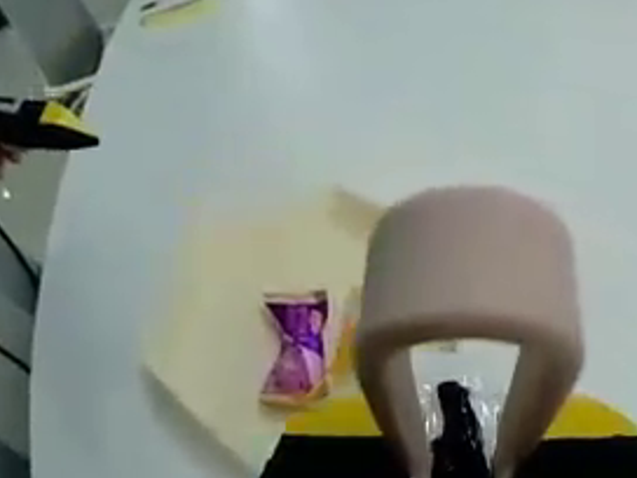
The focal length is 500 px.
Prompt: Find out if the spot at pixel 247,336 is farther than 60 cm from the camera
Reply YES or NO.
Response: NO

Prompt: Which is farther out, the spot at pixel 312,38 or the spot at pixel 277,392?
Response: I'd go with the spot at pixel 312,38.

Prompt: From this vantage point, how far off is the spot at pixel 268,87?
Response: That's 60.2 cm.

